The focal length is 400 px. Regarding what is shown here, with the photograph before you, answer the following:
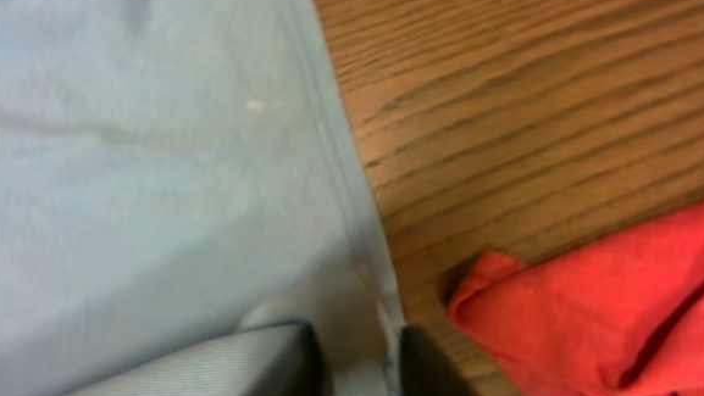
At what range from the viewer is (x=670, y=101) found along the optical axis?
0.512 feet

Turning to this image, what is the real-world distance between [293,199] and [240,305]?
0.161ft

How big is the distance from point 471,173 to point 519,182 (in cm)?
2.0

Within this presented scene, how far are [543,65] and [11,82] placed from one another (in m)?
0.228

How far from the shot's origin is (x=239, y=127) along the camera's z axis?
0.169 meters

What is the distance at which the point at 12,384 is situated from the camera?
172 mm

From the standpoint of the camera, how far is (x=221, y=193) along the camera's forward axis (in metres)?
0.166

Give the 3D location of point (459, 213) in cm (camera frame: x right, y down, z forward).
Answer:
(4.4, 0.7, 16.1)

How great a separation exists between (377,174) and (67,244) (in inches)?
5.35

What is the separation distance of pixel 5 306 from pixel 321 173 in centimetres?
14.9

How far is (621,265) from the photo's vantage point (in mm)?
146

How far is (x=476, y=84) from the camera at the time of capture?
0.162m

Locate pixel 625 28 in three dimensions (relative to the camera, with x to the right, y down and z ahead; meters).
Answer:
(0.111, -0.069, 0.157)

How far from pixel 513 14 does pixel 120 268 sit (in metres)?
0.196

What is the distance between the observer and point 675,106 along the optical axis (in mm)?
156

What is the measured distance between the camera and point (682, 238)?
14.3 centimetres

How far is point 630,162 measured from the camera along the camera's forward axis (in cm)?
15.6

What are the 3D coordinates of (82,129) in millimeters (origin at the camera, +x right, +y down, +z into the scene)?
(-117, -30, 174)
